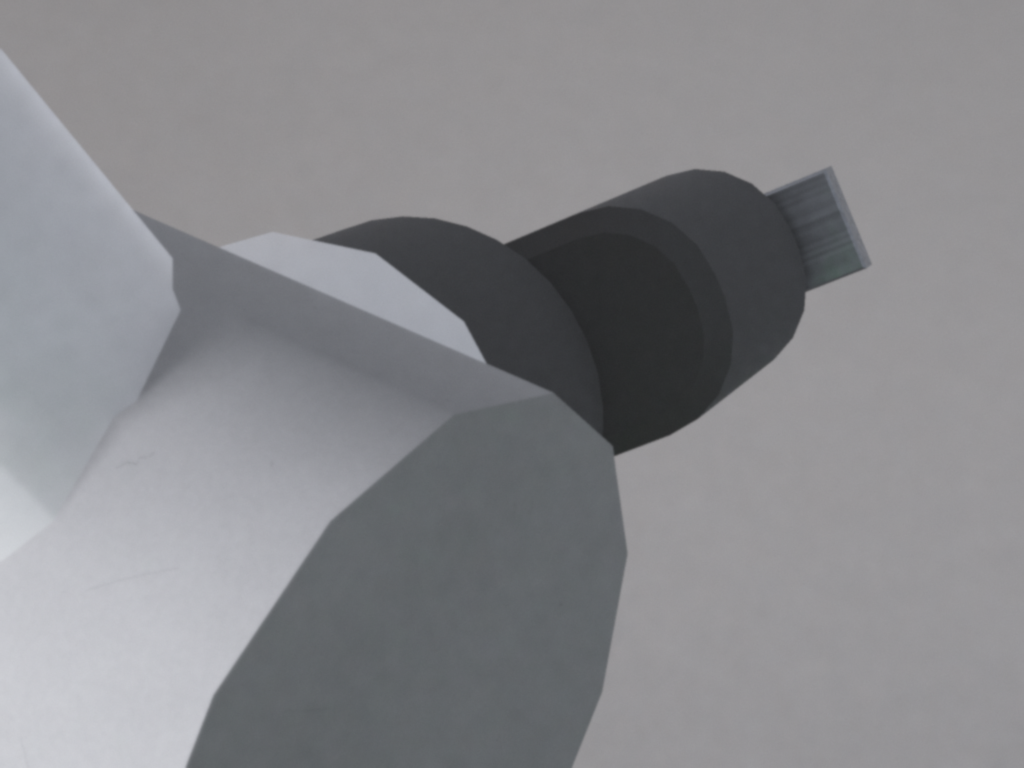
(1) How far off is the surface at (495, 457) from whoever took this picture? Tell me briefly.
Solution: 0.292 metres or so.
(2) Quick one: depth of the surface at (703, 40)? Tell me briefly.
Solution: Looks like 3.097 metres.
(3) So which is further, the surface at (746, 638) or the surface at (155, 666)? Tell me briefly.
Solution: The farther one is the surface at (746, 638).
